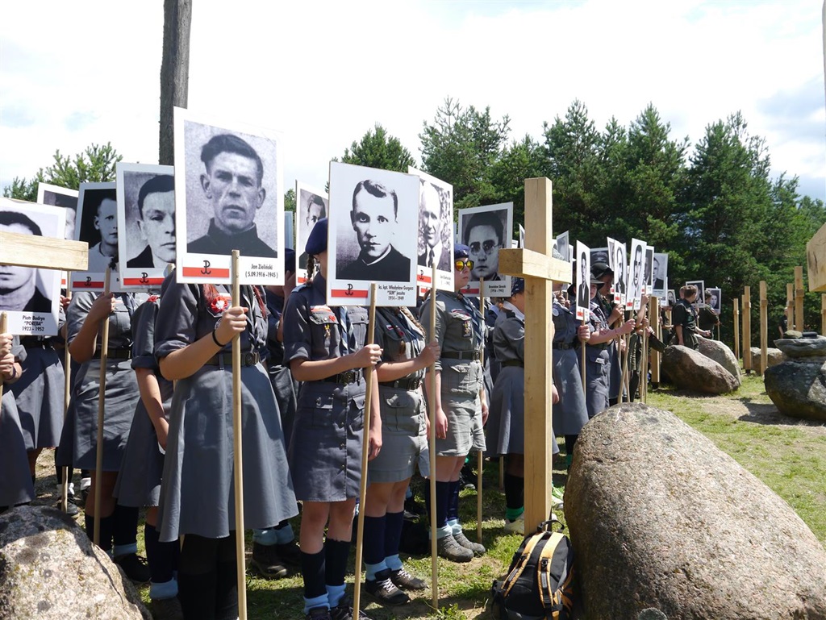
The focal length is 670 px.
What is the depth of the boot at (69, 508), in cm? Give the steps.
Opposite edges: (56, 501), (78, 512)
True span ≈ 16.2 cm
Span in the image = √((78 − 56)² + (512 − 501)²) = 25 px
Distance from the camera = focal length × true span ÷ span in the image = 670 × 16.2 ÷ 25 = 434.2 cm
